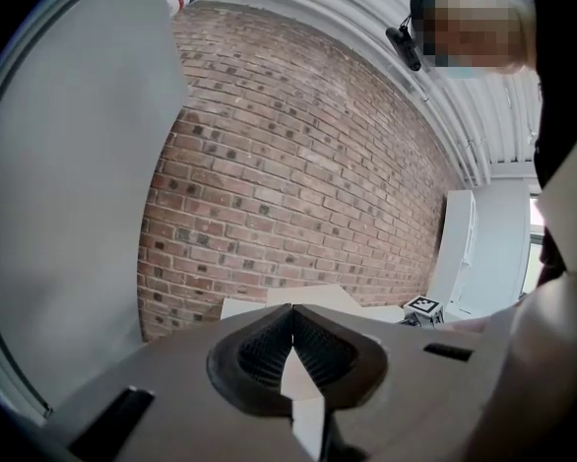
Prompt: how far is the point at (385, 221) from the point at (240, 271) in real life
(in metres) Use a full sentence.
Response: A straight line from the point at (240, 271) to the point at (385, 221) would be 0.887 metres long.

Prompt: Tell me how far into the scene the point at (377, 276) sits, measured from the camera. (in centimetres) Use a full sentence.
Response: The point at (377, 276) has a depth from the camera of 88.4 centimetres.

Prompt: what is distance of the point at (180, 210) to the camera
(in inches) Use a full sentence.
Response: From the viewpoint of this photo, the point at (180, 210) is 19.6 inches away.

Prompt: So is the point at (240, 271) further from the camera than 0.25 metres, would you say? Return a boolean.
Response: true

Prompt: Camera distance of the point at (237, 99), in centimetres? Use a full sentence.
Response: In camera coordinates, the point at (237, 99) has a depth of 50.6 centimetres.

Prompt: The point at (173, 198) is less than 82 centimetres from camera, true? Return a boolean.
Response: true

